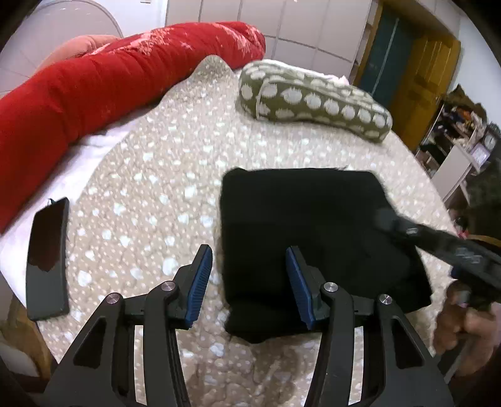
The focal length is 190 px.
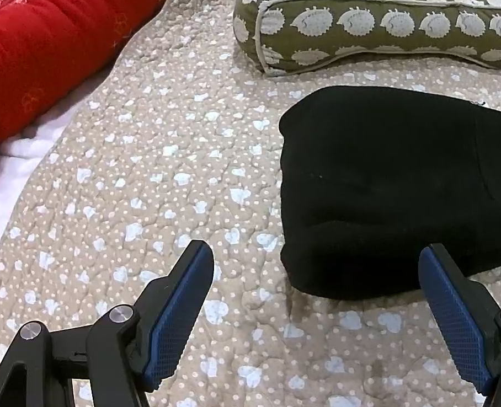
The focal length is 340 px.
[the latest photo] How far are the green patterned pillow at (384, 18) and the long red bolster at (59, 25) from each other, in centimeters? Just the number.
40.7
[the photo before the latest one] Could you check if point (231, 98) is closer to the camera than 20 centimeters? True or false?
False
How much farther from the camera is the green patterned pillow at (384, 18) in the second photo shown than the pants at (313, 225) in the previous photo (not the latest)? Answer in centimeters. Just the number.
17.5
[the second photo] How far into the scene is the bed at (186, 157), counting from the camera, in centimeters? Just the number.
31.9
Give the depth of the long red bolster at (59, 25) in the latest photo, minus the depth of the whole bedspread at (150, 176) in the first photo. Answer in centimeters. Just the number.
11.4
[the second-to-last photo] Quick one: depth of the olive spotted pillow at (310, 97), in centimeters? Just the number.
34.2
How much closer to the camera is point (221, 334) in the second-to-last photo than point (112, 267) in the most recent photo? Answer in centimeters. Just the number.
12.1
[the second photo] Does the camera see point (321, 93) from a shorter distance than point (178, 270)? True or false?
False
